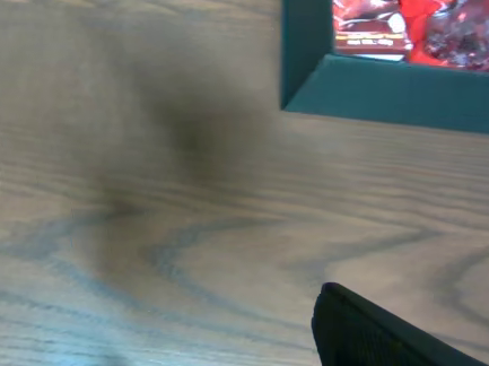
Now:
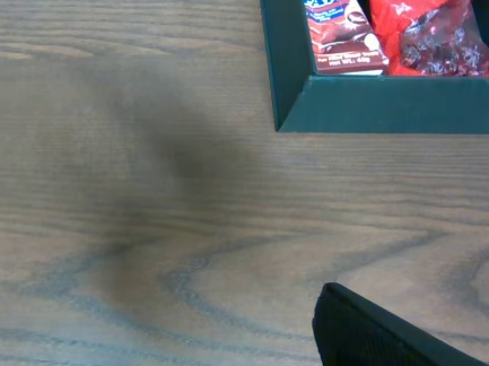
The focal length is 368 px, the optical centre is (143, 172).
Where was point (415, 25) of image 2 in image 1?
[444, 9]
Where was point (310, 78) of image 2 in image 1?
[325, 57]
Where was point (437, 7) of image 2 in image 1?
out of view
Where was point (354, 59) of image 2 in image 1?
[375, 40]
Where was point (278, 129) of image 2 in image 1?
[283, 107]
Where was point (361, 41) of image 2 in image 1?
[386, 21]
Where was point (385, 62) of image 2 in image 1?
[408, 47]
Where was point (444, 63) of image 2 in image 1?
[468, 55]
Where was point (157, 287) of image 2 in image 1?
[140, 259]
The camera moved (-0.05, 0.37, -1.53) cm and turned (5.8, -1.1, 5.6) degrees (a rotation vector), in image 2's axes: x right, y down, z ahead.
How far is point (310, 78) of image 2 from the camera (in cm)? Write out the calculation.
In image 1: (325, 57)
Lens distortion: small
With the camera's turn undone = (325, 57) rotated by (-5.8, 1.1, -5.6) degrees = (318, 79)
Disparity in x = 318 − 310 = 8 px, too small to triangulate
Depth by eye ≈ 25.1 cm
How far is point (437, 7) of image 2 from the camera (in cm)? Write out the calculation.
In image 1: out of view, so can't triangulate
Depth by eye ≈ 31.2 cm
